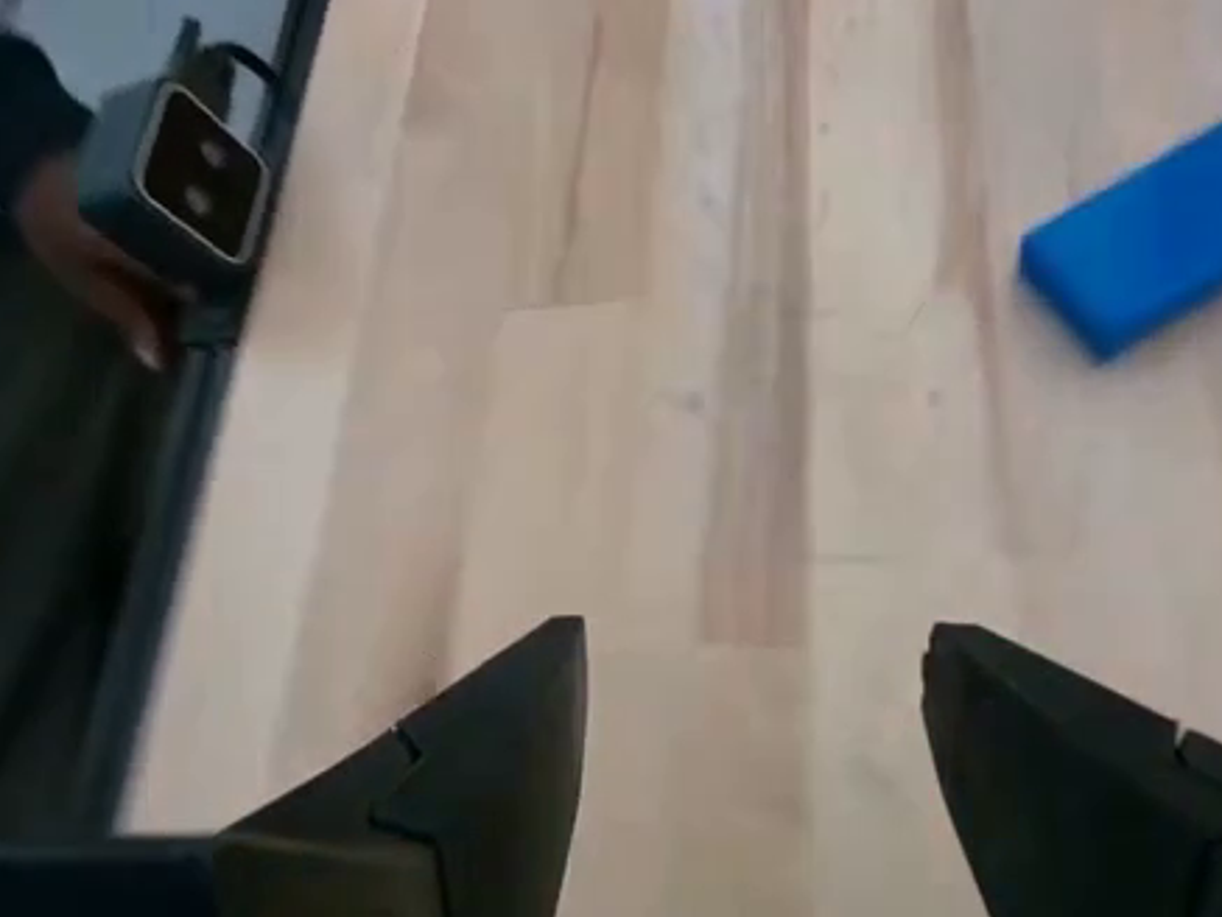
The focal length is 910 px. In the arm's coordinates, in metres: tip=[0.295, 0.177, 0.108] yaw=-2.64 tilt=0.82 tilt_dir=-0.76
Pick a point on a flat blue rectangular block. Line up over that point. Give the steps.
Flat blue rectangular block: pixel (1170, 230)
Spot straight below the gripper: (857, 762)
Offset right in the picture: about 0.084 m
Offset up in the picture: about 0.115 m
Picture right, in the arm's axes = (cos(yaw), sin(yaw)) = (cos(-2.64), sin(-2.64)) = (-0.877, -0.481)
Picture up, in the arm's axes = (-sin(yaw), cos(yaw)) = (0.481, -0.877)
Move = offset right * picture right + offset up * picture up = 0.084 * (-0.877, -0.481) + 0.115 * (0.481, -0.877) = (-0.018, -0.141) m
Goal = tip + move = (0.295, 0.177) + (-0.018, -0.141) = (0.277, 0.036) m
Distance to move = sqrt((-0.018)^2 + (-0.141)^2) = 0.142 m
Lined up already (within 0.02 m)? 0.142 >= 0.02, so no
